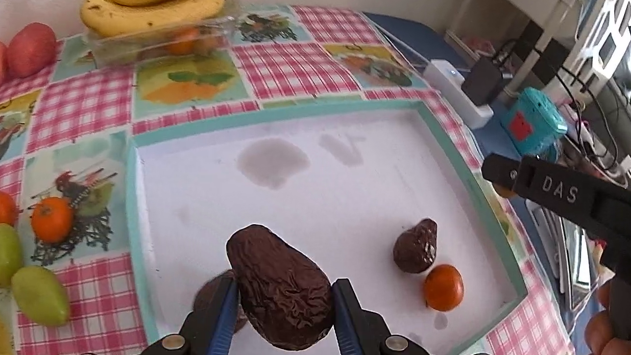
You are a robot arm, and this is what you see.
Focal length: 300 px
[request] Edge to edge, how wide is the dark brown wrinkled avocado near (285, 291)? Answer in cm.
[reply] 3.4 centimeters
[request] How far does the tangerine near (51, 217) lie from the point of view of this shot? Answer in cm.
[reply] 17.4 centimeters
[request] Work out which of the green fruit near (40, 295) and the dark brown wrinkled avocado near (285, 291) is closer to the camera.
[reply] The dark brown wrinkled avocado
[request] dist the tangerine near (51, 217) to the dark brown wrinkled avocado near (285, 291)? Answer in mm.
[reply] 185 millimeters
